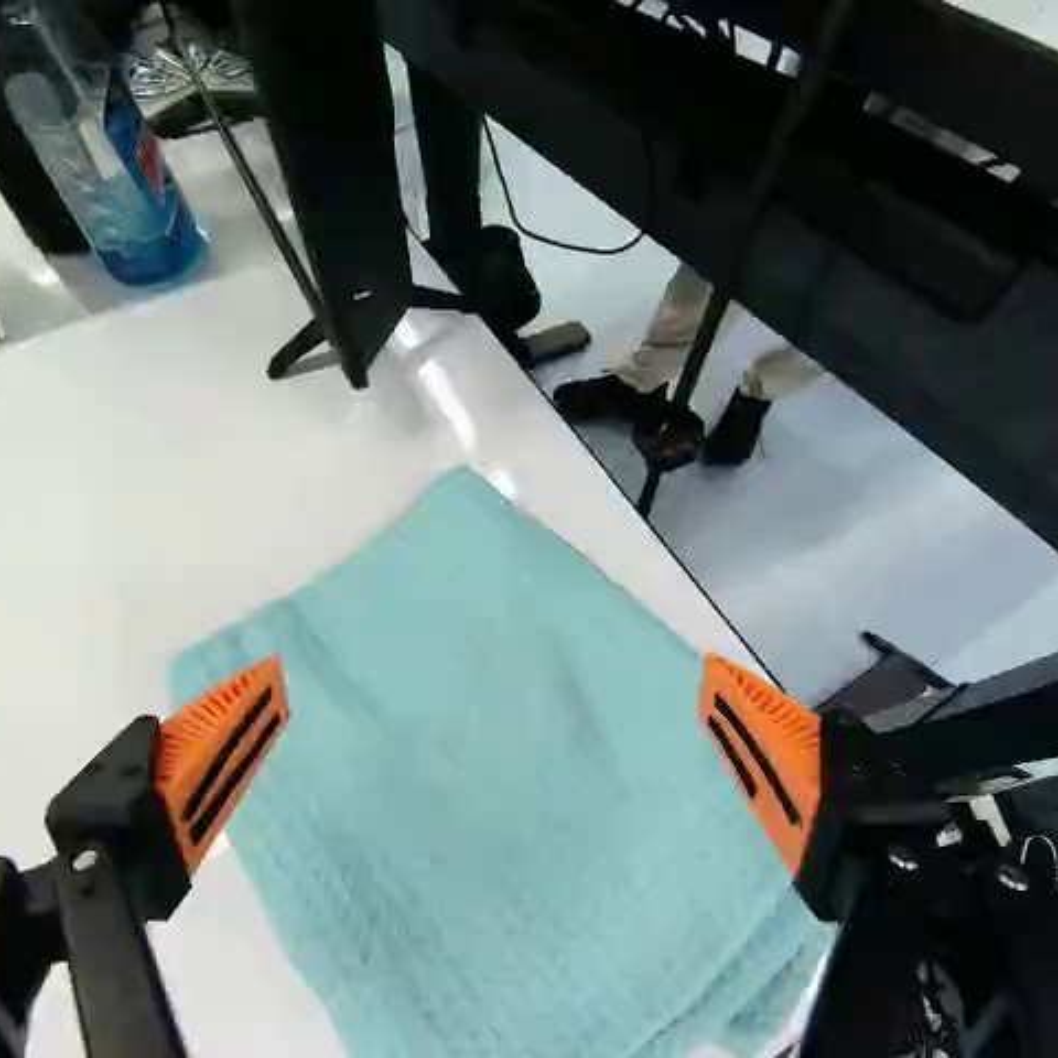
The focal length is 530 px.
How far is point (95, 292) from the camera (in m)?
0.407
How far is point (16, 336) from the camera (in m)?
0.381
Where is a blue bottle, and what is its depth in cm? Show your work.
Position in the image: (76, 111)
Edge pixels: (42, 164), (139, 116)
Apparent size = √((139 − 42)² + (164 − 116)²) = 108 px
True size ≈ 7.0 cm
Depth = focal length × true size ÷ apparent size = 530 × 7.0 ÷ 108 = 34.4 cm
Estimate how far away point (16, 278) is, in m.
0.416
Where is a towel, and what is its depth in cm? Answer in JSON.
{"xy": [501, 849], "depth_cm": 21.4}
